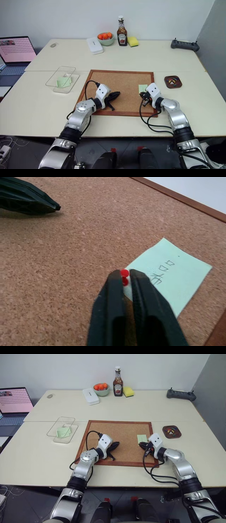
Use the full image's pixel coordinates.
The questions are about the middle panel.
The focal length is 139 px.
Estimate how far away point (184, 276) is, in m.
0.114
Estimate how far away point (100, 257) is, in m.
0.122
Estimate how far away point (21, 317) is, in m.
0.086
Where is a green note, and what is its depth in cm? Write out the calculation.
Pixel: (171, 279)
Endpoints: (149, 248), (195, 292)
Size in pixels = √((195 − 149)² + (292 − 248)²) = 64 px
Physical size ≈ 5.3 cm
Depth = focal length × physical size ÷ size in pixels = 139 × 5.3 ÷ 64 = 11.5 cm
